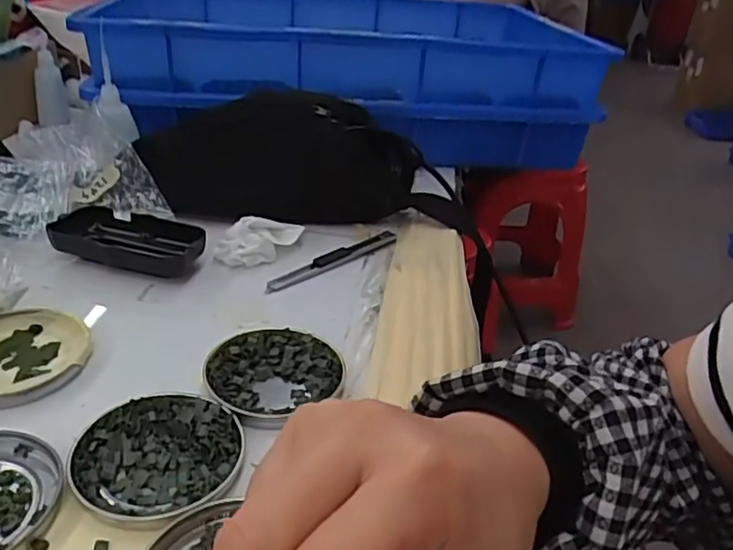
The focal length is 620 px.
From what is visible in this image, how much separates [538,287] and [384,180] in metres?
1.337

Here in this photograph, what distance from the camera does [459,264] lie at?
51.1 cm

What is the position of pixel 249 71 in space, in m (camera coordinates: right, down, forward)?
(-0.115, -0.201, 0.615)

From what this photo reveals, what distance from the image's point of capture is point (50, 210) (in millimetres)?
485

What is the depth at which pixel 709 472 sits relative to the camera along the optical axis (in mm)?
319

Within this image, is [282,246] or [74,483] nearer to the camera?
[74,483]

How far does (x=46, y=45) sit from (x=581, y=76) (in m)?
0.600

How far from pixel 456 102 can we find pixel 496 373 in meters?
0.469

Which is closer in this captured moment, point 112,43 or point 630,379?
point 630,379

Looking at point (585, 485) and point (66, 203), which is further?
point (66, 203)

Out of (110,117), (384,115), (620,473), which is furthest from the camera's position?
(384,115)

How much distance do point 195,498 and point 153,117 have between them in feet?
1.394

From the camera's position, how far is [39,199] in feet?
1.605

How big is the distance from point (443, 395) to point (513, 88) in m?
0.480

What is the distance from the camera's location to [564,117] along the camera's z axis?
680 mm

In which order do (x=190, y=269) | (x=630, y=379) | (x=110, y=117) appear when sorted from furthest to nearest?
(x=110, y=117), (x=190, y=269), (x=630, y=379)

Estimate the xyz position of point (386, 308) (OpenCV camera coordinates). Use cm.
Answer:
(1.4, 2.3, 43.3)

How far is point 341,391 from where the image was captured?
0.354m

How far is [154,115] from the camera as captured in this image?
0.600m

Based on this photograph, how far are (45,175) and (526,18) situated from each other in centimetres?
73.4

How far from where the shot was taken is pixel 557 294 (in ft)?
6.025

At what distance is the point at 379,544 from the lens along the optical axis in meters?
0.145

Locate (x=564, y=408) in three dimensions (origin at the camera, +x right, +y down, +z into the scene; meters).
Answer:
(0.074, 0.050, 0.234)
